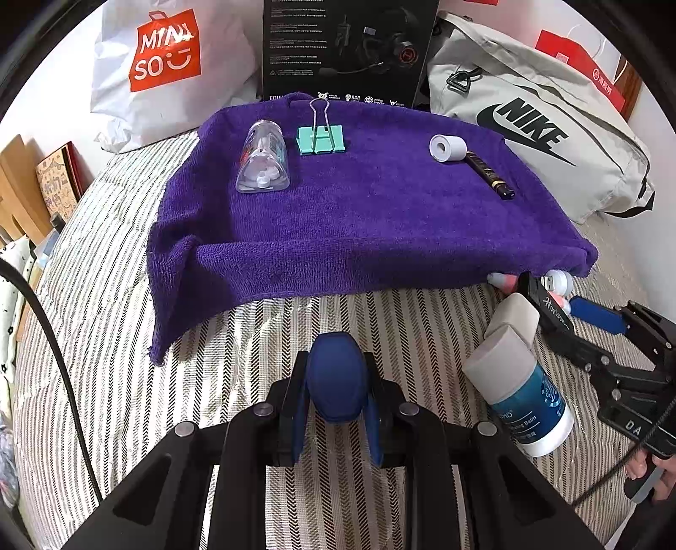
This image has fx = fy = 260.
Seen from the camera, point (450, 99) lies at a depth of 10.1 in.
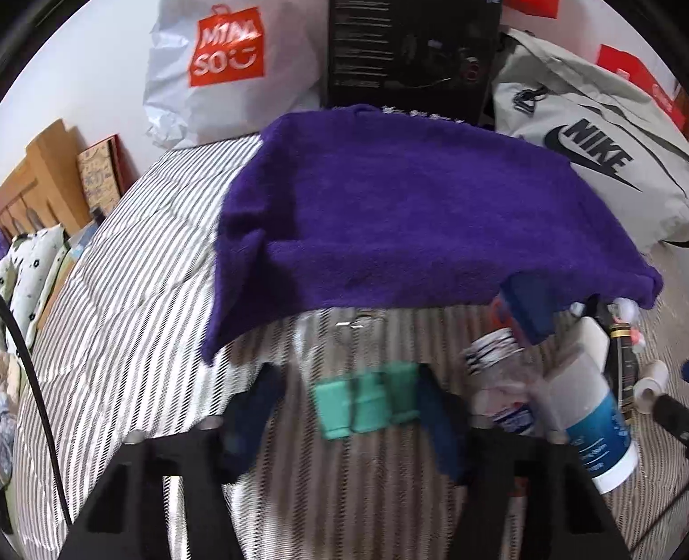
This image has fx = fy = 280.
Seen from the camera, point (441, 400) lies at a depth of 3.4 in.
